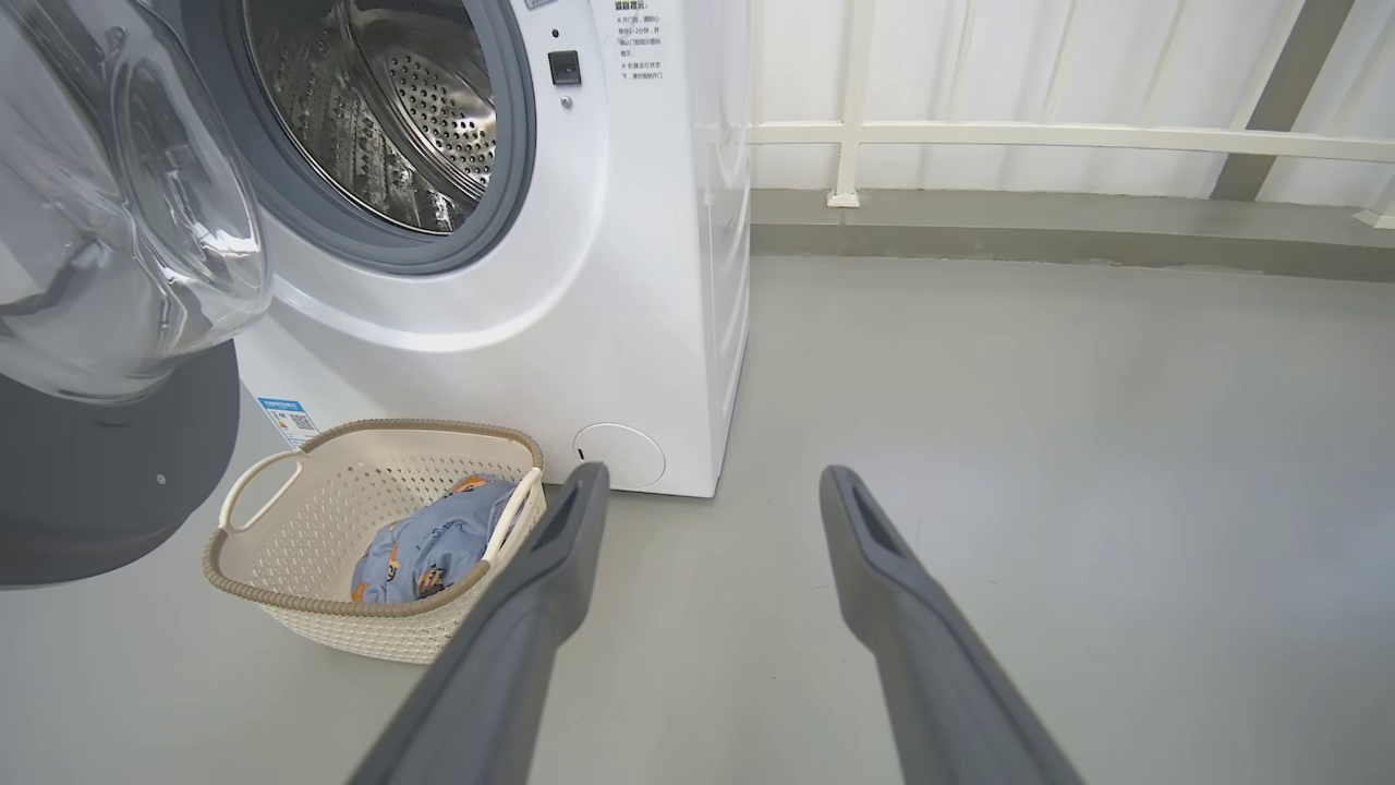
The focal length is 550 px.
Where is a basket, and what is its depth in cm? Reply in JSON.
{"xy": [379, 467], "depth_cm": 61.5}
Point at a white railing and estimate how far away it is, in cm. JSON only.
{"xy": [850, 132], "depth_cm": 110.2}
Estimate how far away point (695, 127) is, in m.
0.385
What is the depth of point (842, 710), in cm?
45.2
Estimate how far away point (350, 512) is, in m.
0.607
